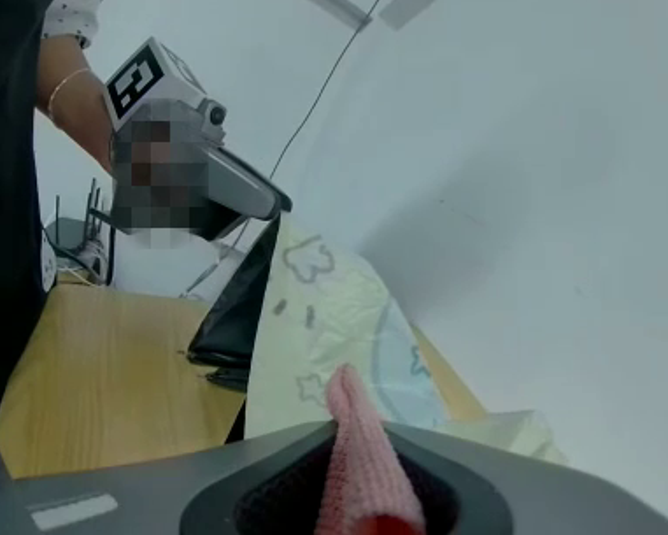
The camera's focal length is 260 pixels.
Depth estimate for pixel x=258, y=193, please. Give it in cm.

Depth: 20.0 centimeters.

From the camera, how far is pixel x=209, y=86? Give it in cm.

Somewhere near 78.1 centimeters.

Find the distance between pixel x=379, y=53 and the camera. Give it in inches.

Maybe 34.1 inches.

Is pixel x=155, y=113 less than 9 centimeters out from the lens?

no

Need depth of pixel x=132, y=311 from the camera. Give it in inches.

About 10.1 inches from the camera.

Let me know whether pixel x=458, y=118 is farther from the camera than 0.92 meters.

no

